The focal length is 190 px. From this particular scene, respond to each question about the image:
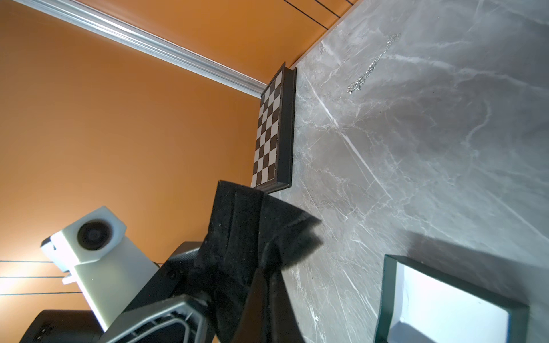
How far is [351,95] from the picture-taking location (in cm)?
32.1

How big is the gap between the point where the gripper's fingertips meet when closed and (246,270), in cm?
1.3

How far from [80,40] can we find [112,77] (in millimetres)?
116

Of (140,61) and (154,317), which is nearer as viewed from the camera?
(154,317)

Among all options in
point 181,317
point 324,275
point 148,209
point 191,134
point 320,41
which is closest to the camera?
point 181,317

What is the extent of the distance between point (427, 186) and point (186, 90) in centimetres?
69.3

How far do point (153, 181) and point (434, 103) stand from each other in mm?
682

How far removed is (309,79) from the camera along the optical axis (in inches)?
17.81

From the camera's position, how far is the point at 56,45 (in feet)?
1.727

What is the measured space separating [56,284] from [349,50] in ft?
2.803

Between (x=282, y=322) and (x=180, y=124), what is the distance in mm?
680

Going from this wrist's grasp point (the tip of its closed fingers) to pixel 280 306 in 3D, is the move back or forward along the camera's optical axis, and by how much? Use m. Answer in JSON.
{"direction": "back", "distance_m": 0.025}

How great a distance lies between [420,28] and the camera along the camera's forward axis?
0.237 meters

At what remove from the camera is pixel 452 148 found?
0.608 ft

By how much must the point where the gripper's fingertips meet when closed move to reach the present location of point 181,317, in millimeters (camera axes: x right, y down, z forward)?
(-48, 25, 9)

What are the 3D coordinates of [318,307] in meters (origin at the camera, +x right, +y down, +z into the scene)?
(0.078, 0.201, 0.295)

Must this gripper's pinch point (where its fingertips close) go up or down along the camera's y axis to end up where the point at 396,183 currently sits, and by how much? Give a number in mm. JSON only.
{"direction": "up", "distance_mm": 33}

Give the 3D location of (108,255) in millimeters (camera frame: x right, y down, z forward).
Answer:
(-127, 66, 153)

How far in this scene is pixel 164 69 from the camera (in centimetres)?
63.4

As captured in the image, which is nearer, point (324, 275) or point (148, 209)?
point (324, 275)

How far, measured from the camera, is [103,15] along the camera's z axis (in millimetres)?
540

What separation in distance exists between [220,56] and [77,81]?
0.407 metres

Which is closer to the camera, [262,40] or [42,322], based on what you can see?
[42,322]

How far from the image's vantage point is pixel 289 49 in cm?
55.0

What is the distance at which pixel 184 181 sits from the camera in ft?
2.108

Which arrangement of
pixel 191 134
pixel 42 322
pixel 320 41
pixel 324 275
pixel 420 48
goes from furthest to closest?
1. pixel 191 134
2. pixel 320 41
3. pixel 324 275
4. pixel 420 48
5. pixel 42 322

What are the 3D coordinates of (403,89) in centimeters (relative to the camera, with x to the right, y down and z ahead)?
(17.0, -9.2, 24.1)
